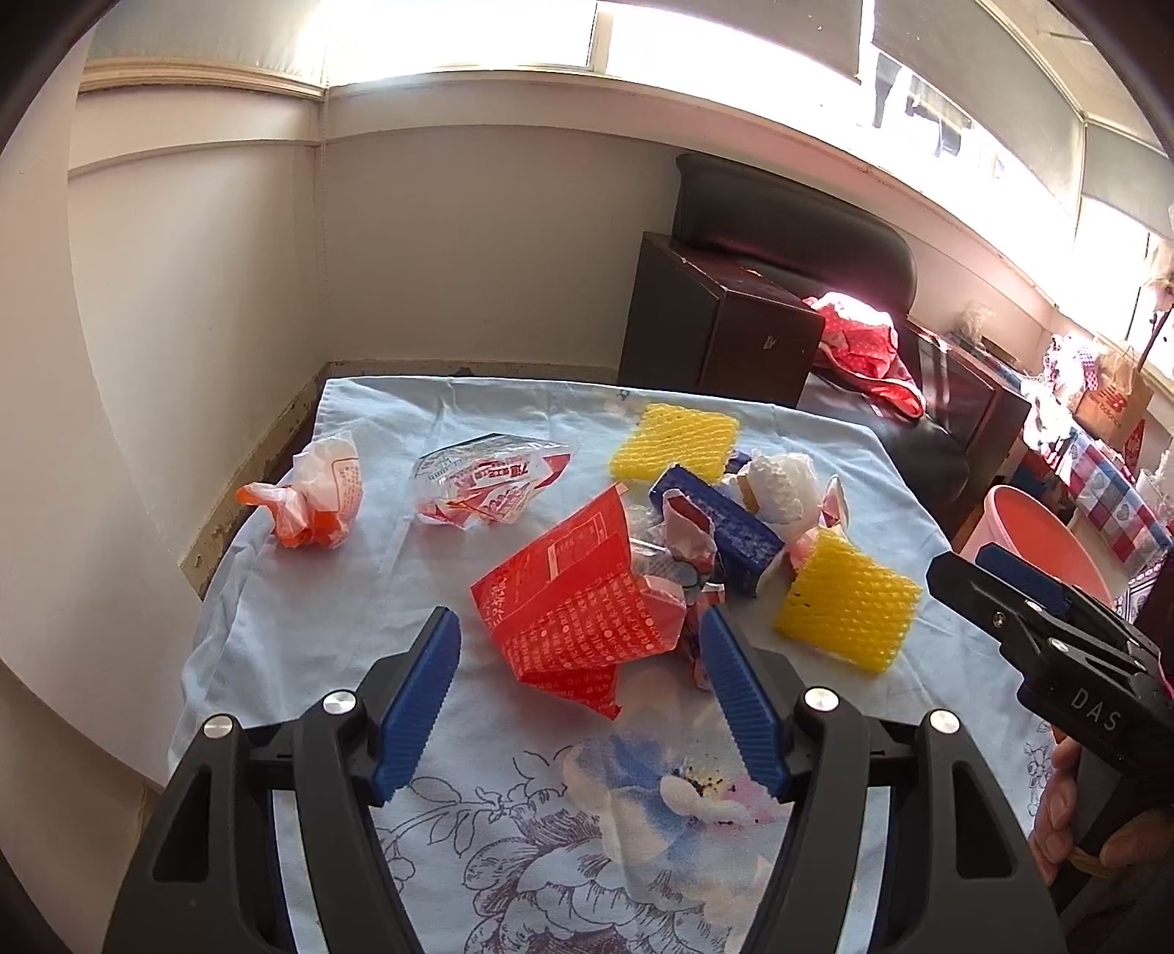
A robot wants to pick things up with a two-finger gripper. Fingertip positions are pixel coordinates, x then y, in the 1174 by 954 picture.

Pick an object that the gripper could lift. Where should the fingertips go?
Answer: [[511, 546], [564, 706]]

